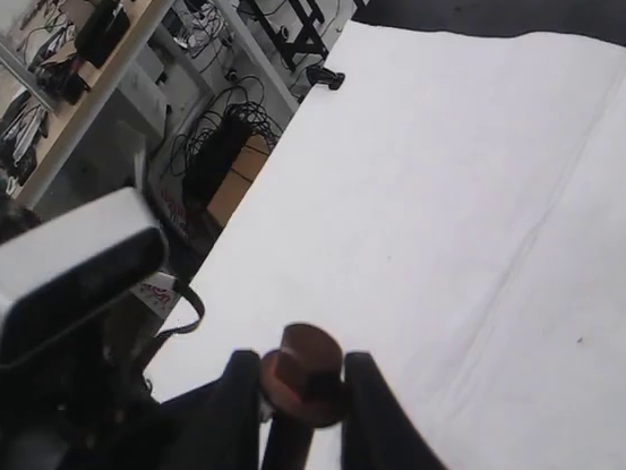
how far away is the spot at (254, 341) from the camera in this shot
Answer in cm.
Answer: Around 55.0 centimetres.
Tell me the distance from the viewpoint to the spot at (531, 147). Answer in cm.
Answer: Roughly 47.1 centimetres.
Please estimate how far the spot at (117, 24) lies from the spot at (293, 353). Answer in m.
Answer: The distance is about 1.432 metres.
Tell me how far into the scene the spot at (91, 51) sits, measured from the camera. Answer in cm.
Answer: It's about 134.1 centimetres away.
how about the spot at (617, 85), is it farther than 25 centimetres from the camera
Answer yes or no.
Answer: Yes
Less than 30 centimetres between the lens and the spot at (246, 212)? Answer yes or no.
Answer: No
